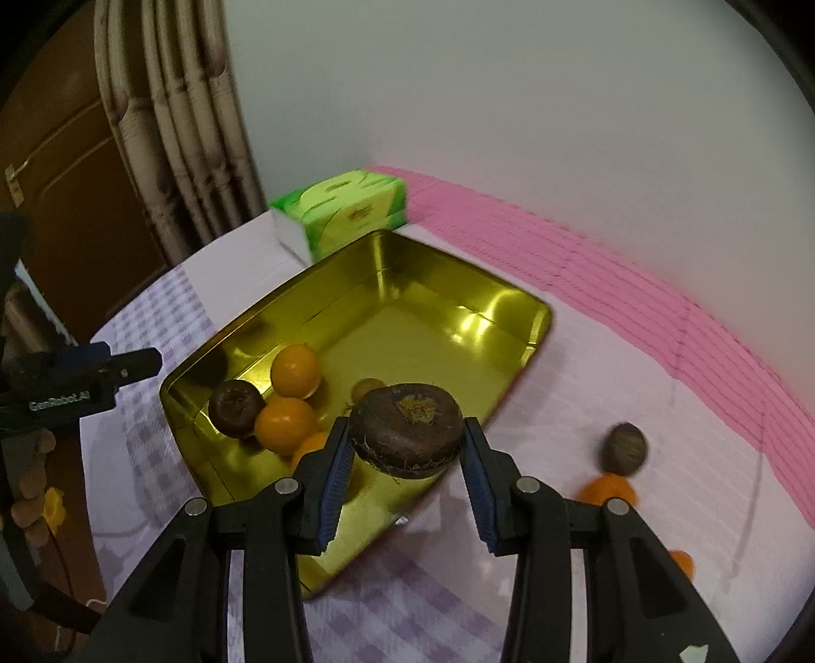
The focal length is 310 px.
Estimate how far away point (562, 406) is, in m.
0.20
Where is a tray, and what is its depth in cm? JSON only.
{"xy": [391, 309], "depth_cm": 27.0}
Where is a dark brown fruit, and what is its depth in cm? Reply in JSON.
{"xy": [406, 429], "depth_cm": 9.9}
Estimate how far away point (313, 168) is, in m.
0.68
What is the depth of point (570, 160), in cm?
29.2
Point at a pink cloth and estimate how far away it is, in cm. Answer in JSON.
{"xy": [519, 243], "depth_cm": 33.2}
